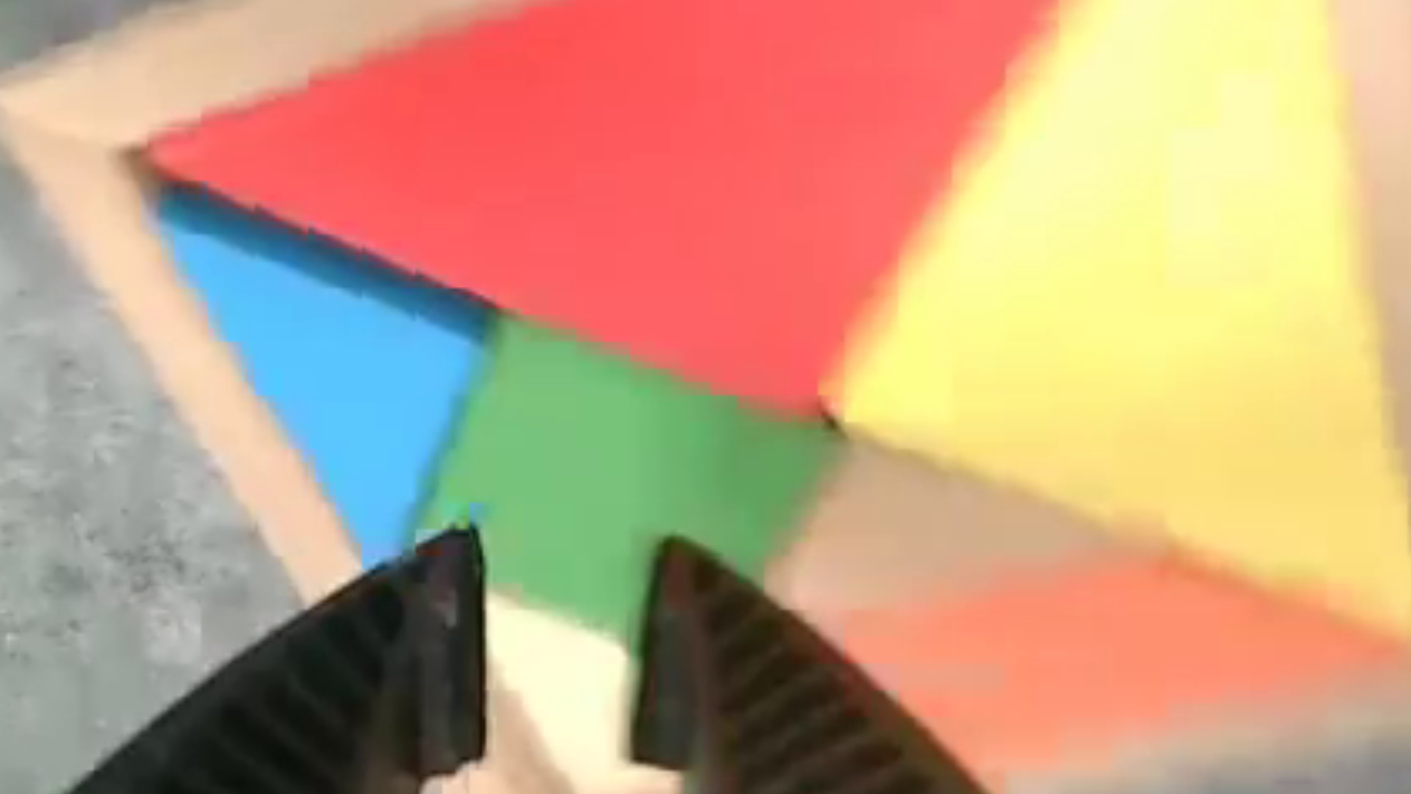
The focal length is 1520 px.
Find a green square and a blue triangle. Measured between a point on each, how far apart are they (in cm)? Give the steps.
Green square: at (591, 474), depth ≈ 15.8 cm
Blue triangle: at (323, 373), depth ≈ 15.9 cm
Offset in the image plane ≈ 3.0 cm
Depth offset = 15.9 - 15.8 = 0.1 cm
Straight-line distance = √(offset in the image plane² + depth offset²) = √(3.0² + 0.1²) = 3.0 cm
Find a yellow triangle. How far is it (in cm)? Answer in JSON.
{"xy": [1164, 256], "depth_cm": 14.3}
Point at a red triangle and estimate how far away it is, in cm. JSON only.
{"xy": [678, 155], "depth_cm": 14.0}
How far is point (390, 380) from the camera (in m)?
0.158
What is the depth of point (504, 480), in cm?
15.9
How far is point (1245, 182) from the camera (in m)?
0.139
